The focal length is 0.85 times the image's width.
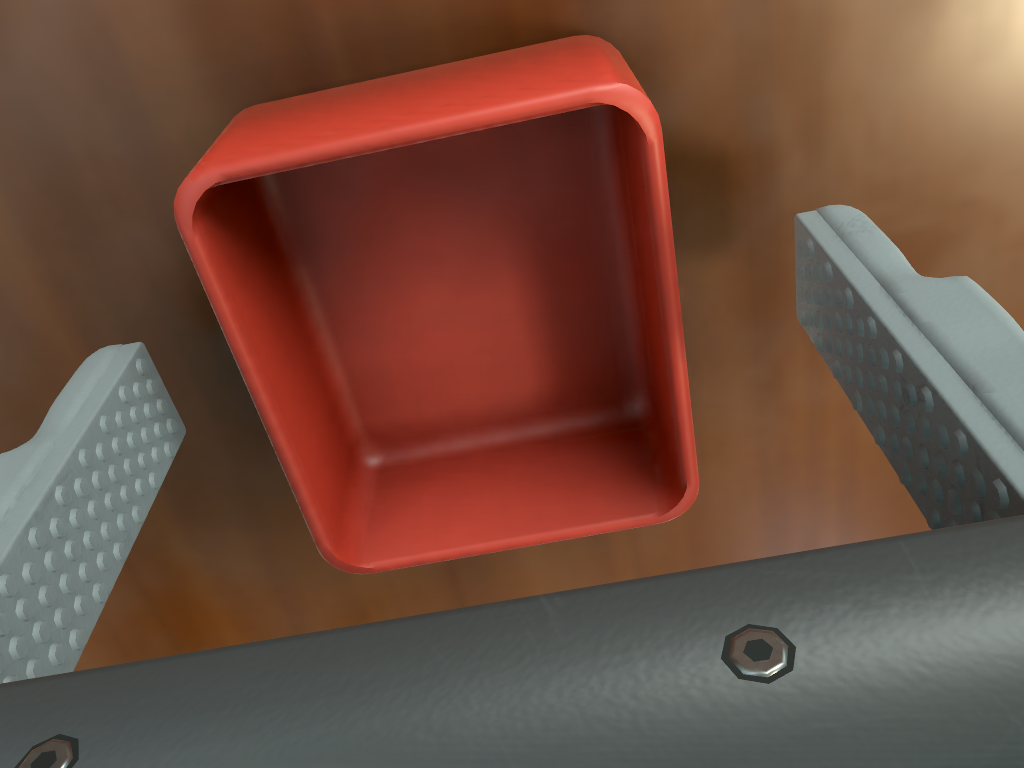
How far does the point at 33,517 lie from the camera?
0.373ft

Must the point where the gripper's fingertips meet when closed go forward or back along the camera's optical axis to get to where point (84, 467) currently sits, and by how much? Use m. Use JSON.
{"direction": "back", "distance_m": 0.025}

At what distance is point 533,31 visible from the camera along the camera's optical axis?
146mm

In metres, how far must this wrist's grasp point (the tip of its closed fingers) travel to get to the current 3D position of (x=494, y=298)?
0.018

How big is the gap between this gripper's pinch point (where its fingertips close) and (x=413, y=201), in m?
0.026

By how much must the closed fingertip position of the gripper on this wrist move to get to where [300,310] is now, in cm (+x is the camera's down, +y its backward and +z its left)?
(-0.4, -1.3, 3.3)

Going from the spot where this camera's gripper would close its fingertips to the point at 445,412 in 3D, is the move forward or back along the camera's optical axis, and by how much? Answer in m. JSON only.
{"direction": "forward", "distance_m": 0.031}

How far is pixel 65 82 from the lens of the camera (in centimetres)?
14.7

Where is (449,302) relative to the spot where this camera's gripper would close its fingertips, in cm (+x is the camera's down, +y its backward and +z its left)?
(-0.6, -1.7, 0.5)

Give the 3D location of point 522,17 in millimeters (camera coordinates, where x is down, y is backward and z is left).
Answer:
(-60, -145, -2)

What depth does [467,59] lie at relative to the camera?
14.4 centimetres

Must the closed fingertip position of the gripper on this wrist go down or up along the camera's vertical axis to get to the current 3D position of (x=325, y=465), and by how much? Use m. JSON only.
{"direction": "down", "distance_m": 0.025}

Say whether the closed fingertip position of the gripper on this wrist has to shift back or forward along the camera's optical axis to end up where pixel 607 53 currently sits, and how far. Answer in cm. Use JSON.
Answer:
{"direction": "back", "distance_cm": 1.9}

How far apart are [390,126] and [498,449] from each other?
0.268ft

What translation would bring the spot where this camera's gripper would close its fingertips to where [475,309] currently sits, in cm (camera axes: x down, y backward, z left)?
(-0.5, -1.8, 0.0)

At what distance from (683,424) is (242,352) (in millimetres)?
72

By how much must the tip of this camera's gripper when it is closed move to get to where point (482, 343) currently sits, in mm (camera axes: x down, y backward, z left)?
(2, -22, -1)

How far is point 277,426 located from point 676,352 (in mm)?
66

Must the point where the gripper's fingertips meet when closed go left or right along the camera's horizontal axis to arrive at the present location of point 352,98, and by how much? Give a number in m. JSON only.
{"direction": "left", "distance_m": 0.018}

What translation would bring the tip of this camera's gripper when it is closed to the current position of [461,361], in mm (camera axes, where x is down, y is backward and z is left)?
(5, -24, 3)
